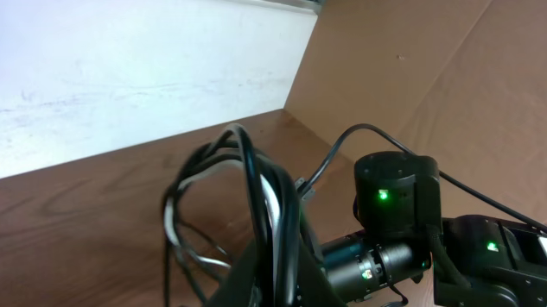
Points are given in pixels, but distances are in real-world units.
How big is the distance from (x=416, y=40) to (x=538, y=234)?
2.146 feet

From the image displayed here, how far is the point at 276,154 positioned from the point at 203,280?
44.8cm

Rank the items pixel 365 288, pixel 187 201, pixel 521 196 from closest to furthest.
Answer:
pixel 365 288 → pixel 187 201 → pixel 521 196

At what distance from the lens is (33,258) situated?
16.82 inches

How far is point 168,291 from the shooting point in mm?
452

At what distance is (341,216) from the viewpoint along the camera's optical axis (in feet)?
2.419

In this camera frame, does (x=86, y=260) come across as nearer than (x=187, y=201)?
Yes

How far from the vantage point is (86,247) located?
18.26 inches

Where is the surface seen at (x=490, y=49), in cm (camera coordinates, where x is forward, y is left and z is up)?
(65.3, -51.3, 24.6)

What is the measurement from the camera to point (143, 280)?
1.493 feet

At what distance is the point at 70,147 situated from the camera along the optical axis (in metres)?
0.566

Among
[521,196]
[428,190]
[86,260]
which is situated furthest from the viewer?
[521,196]

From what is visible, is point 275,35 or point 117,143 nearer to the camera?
point 117,143

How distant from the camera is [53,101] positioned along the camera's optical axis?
1.614ft

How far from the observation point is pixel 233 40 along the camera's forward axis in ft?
2.340

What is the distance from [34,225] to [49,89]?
230 mm

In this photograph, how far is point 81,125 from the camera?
0.557m

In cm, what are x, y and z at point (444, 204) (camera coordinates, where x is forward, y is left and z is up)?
(81.6, -50.4, -15.2)

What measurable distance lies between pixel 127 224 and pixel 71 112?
23.7cm

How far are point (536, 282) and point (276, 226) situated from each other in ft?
0.777

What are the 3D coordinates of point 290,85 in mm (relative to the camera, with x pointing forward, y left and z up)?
(1049, -65, 253)

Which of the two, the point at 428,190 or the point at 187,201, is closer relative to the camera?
the point at 428,190

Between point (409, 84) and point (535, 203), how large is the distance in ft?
1.395
